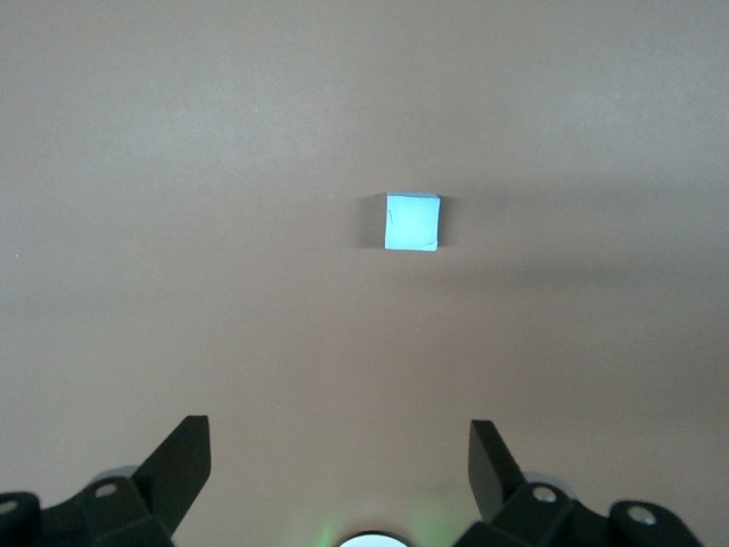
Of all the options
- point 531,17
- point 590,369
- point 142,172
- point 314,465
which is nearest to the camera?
point 531,17

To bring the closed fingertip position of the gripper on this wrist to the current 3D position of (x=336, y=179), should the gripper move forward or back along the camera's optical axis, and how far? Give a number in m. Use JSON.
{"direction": "forward", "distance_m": 0.382}

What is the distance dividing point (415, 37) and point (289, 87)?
0.156 meters

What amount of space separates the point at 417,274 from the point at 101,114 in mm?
437

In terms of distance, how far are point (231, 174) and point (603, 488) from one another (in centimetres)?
67.7

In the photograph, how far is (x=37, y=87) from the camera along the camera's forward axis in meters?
0.529

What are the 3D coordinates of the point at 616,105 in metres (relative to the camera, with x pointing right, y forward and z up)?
(0.293, 0.516, 0.204)

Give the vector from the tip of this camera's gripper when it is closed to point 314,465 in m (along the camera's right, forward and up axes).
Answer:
(-0.067, 0.480, -0.212)

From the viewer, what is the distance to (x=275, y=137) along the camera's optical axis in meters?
0.536

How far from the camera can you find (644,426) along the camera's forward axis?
24.10 inches

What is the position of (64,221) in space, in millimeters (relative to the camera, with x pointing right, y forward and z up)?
(-394, 568, 74)

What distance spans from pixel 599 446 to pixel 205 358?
1.863 feet

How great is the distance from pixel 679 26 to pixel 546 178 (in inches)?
8.38

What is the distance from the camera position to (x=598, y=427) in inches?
24.20

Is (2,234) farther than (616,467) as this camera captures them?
No

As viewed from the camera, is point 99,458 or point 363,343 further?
point 99,458

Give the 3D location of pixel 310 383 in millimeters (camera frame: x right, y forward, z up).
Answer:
(-80, 613, -146)

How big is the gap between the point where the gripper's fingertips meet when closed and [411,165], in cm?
43.0

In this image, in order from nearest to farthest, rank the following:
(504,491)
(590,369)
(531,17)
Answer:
(504,491) < (531,17) < (590,369)

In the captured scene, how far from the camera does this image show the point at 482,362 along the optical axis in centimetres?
59.8

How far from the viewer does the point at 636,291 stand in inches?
22.35

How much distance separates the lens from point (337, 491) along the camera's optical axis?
654 mm

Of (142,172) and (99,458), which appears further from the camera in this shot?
(99,458)

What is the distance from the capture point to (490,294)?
0.576 metres

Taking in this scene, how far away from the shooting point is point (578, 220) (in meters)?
0.549

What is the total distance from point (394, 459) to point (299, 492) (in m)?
0.154

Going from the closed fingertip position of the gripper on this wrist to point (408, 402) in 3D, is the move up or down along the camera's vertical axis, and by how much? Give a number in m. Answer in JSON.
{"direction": "down", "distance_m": 0.111}
